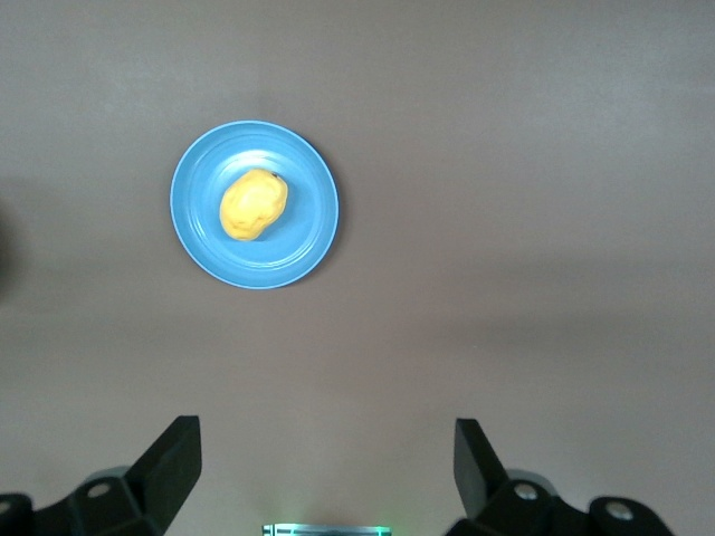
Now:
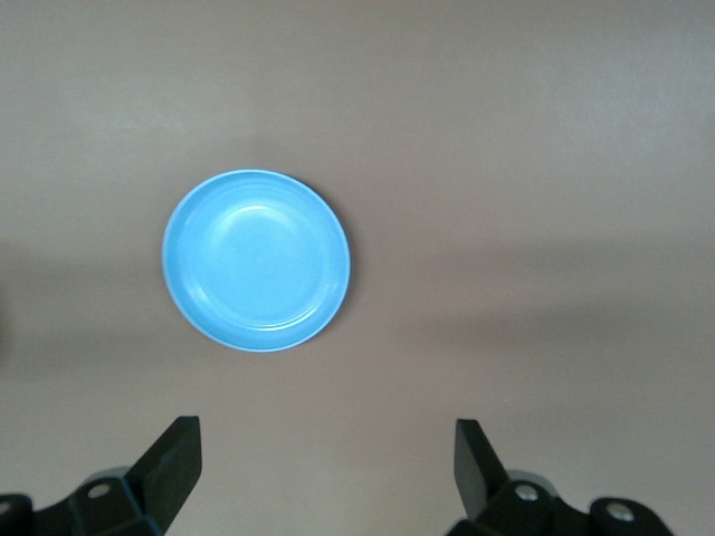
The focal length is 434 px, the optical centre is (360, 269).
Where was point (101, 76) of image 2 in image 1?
[119, 28]
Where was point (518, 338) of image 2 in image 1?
[488, 289]
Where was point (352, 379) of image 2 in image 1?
[337, 319]
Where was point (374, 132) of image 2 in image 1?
[367, 93]
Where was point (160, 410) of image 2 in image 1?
[161, 341]
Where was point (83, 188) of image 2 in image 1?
[99, 131]
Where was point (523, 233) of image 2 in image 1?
[496, 193]
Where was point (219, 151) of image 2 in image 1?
[225, 103]
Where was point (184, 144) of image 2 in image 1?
[194, 96]
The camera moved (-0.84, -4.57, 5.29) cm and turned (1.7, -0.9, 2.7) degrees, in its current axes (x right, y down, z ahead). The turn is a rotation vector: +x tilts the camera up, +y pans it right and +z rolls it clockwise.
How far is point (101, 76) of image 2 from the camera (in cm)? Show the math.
Match in image 1: (119, 28)
Lens distortion: small
Corrected for the turn = (119, 28) rotated by (-1.7, 0.9, -2.7) degrees = (121, 58)
Parallax in x = 121 - 101 = 20 px
Pixels from centre = 121 - 360 = -239 px
Depth = (focal length * move right - pixels from centre * move ahead) / parallax = (434 * (-0.84) - (-239) * 5.29) / 20 = (-364.56 - (-1264.31)) / 20 = 899.75 / 20 = 45.0 cm
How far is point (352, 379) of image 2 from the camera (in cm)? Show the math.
Match in image 1: (337, 319)
Lens distortion: small
Corrected for the turn = (337, 319) rotated by (-1.7, 0.9, -2.7) degrees = (346, 333)
Parallax in y = 333 - 379 = -46 px
Pixels from centre = 333 - 269 = 64 px
Depth = (focal length * move down - pixels from centre * move ahead) / parallax = (434 * (-4.57) - 64 * 5.29) / (-46) = (-1983.38 - 338.56) / (-46) = -2321.94 / (-46) = 50.5 cm
